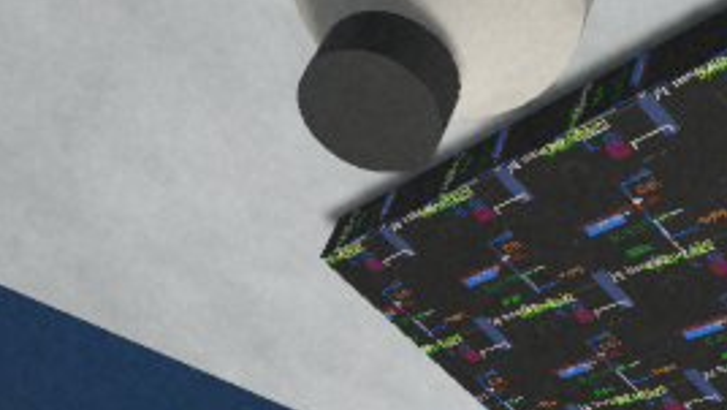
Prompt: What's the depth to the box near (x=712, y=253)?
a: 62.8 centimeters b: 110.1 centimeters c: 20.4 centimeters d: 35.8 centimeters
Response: d: 35.8 centimeters

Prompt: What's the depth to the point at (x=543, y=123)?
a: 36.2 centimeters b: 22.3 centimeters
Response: a: 36.2 centimeters

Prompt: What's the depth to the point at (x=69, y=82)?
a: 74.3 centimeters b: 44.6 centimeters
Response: b: 44.6 centimeters

